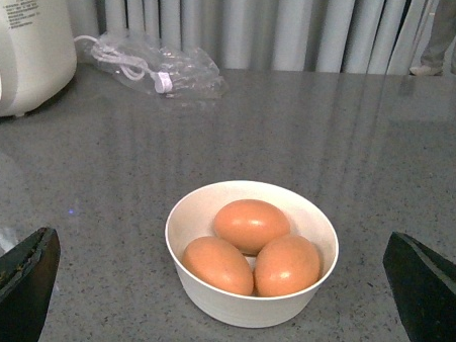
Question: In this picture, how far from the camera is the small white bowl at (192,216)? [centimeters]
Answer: Around 31.1 centimeters.

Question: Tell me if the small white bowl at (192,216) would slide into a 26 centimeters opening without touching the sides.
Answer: Yes.

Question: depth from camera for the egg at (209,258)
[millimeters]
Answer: Around 266 millimeters.

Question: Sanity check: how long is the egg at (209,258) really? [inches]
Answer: Around 2.0 inches.

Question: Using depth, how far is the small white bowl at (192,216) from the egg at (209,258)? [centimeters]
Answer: Around 5.1 centimeters.

